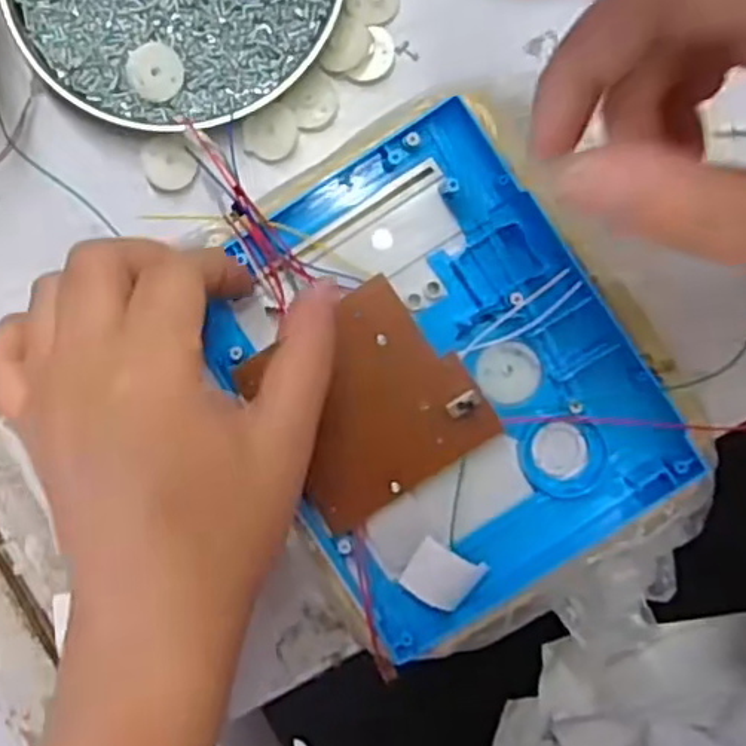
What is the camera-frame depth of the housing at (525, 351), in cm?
30.9
